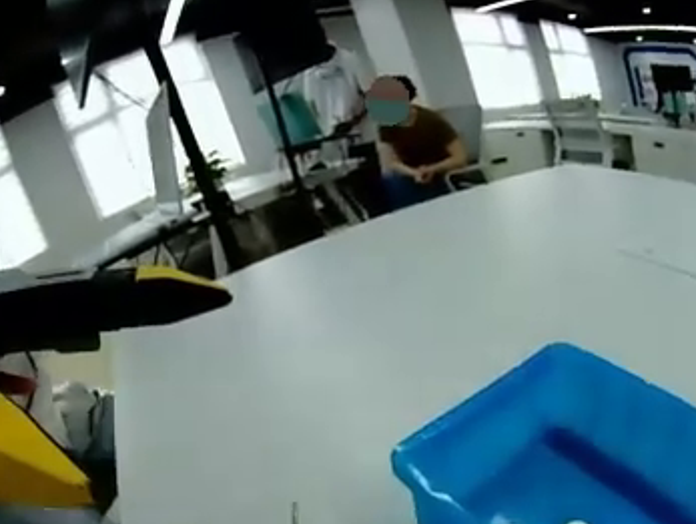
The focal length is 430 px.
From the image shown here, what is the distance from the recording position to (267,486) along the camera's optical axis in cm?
22.0

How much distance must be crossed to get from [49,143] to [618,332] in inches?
175.03

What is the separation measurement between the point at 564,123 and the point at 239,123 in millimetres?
3001

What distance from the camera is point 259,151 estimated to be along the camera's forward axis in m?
4.248

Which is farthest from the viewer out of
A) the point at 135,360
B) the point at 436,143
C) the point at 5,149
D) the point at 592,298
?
the point at 5,149

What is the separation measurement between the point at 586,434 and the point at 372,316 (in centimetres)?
24.6

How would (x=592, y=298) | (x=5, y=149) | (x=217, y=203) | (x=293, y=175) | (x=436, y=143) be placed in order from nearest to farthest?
(x=592, y=298), (x=217, y=203), (x=293, y=175), (x=436, y=143), (x=5, y=149)

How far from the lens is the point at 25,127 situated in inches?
123.07

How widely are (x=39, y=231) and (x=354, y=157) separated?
10.237 ft

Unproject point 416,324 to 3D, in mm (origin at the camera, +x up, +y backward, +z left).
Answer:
(-54, -373, -61)

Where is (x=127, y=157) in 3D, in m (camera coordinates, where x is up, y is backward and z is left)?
(1.137, -3.661, 2.053)

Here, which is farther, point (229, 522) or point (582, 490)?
point (229, 522)

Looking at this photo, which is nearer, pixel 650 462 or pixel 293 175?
pixel 650 462

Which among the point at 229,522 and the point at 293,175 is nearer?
the point at 229,522

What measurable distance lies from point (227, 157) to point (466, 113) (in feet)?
8.813

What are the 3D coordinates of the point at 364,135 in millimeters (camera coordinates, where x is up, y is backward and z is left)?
(739, -2383, -104)

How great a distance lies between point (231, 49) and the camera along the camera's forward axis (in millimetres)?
3976

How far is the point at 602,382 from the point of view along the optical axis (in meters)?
0.179

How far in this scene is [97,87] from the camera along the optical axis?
11.203ft

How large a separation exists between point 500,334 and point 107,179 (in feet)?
13.640

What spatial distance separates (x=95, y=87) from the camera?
3.403 metres

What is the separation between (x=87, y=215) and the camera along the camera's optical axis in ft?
11.664

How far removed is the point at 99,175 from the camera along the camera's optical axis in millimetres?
3558
